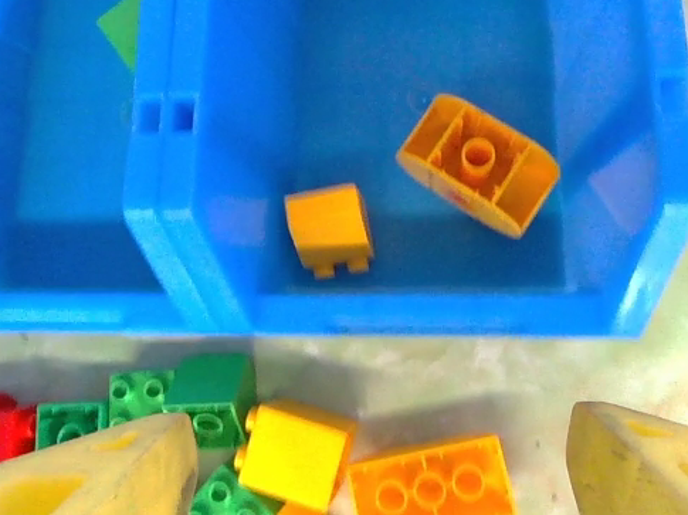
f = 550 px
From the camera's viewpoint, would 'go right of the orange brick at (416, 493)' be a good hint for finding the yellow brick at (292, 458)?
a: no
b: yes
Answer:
a
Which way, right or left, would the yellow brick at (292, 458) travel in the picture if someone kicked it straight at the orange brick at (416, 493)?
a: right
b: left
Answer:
a
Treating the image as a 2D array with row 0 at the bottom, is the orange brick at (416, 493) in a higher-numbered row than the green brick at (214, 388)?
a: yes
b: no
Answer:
b
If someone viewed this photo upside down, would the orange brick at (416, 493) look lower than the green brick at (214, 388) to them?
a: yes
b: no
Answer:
b
